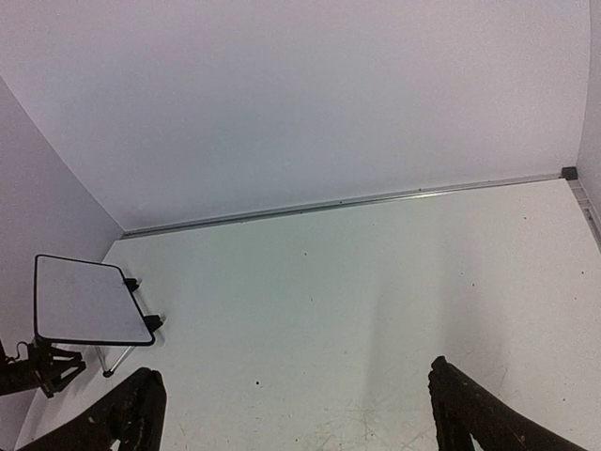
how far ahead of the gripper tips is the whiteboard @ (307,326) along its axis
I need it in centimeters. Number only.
27.0

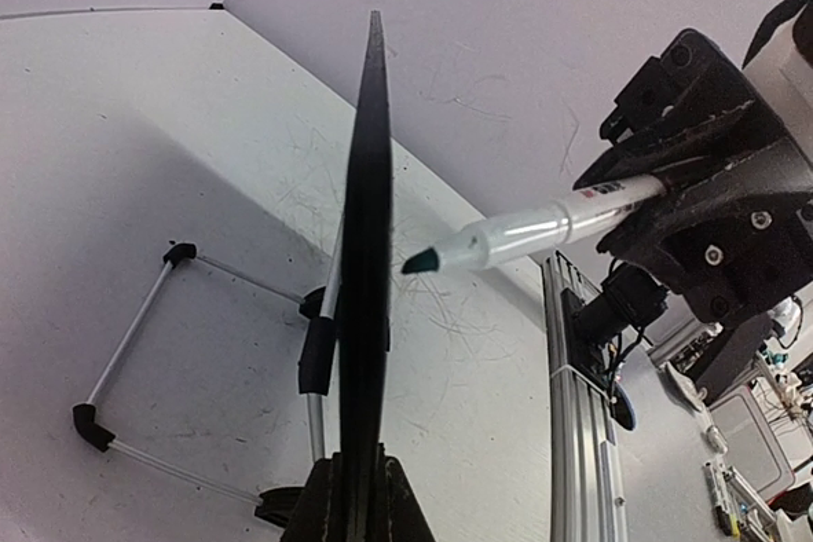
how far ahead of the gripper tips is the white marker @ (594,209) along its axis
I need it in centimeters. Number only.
2.0

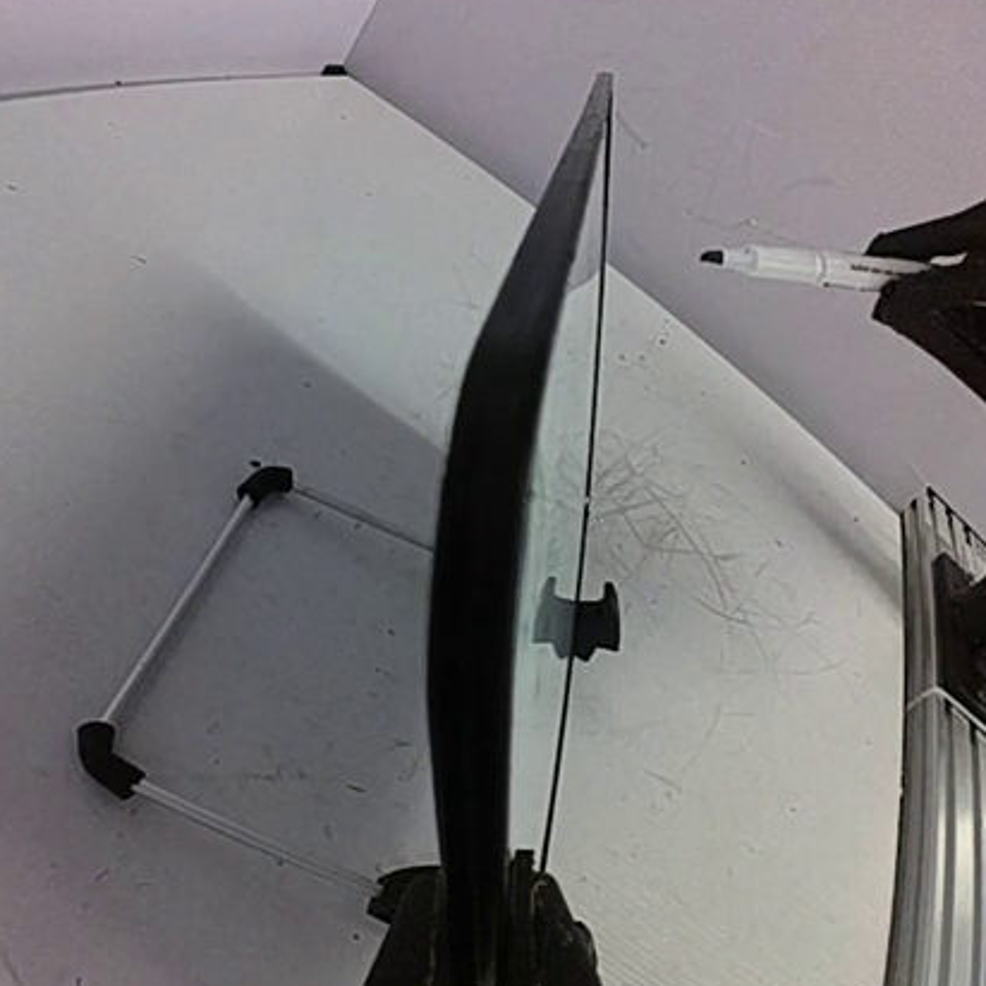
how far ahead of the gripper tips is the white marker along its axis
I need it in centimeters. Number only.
14.3

